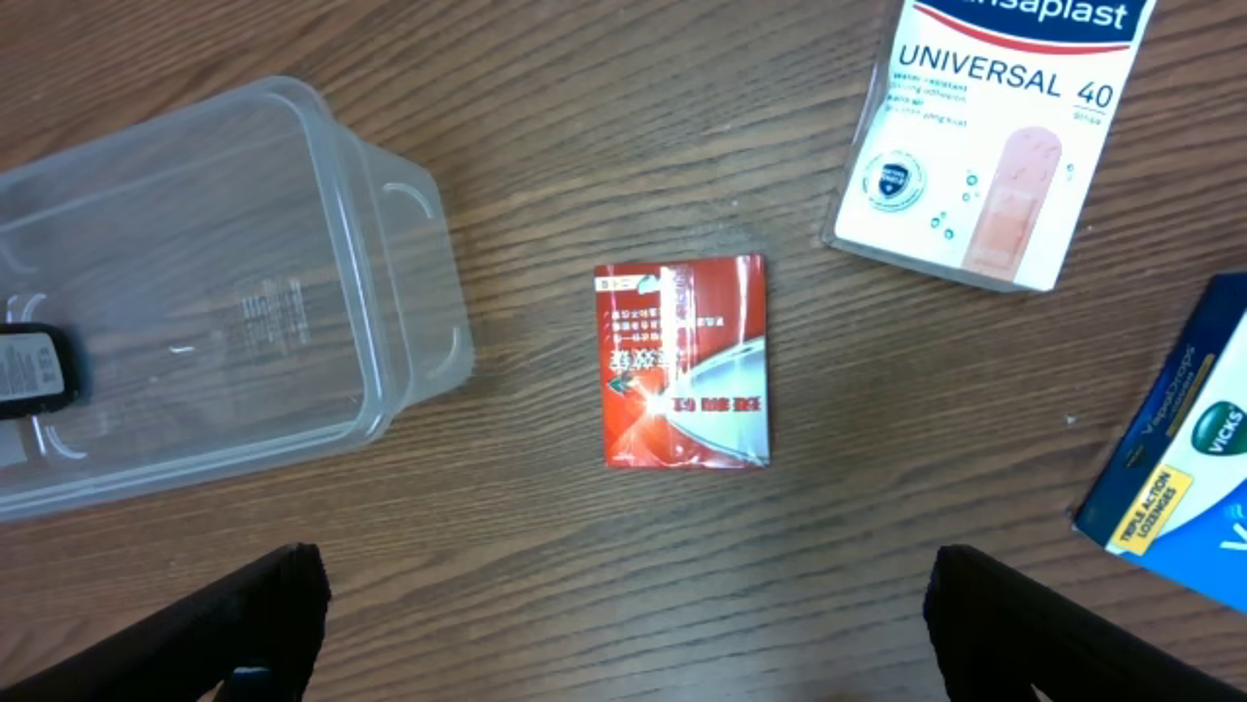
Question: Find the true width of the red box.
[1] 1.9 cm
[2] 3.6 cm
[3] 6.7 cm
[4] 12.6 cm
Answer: [3] 6.7 cm

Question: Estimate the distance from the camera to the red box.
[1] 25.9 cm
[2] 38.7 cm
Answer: [1] 25.9 cm

